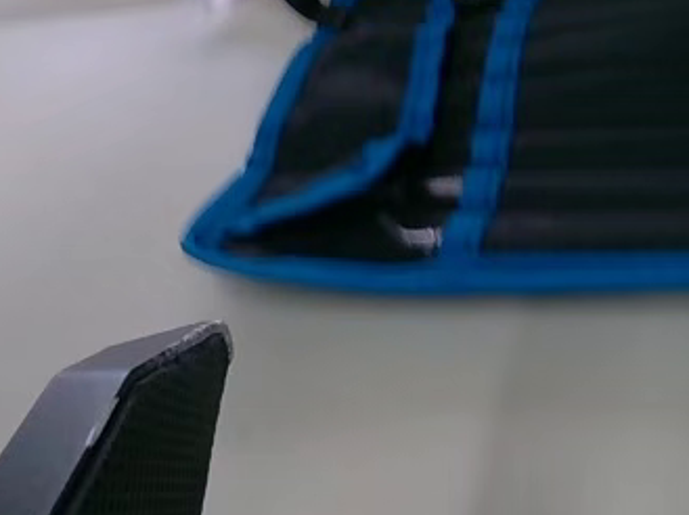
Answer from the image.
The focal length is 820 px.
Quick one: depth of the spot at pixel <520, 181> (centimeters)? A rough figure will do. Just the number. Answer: 22
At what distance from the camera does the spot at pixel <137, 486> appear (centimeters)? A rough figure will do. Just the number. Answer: 7
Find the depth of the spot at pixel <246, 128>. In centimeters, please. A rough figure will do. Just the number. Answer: 29
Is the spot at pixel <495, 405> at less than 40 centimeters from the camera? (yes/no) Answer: yes
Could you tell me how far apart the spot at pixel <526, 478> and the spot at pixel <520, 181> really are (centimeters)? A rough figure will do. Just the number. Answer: 8
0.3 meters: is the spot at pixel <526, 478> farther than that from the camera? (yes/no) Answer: no
